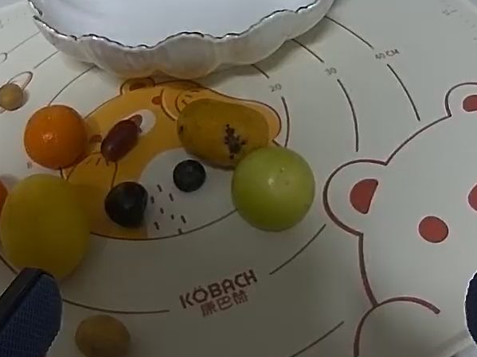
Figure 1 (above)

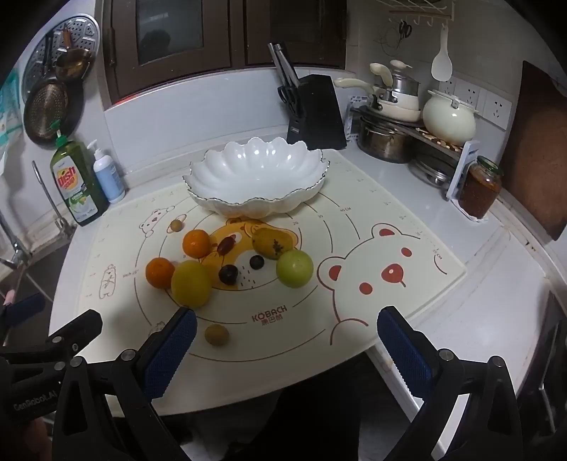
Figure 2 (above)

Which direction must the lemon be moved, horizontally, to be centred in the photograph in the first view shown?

right

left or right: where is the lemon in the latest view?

left

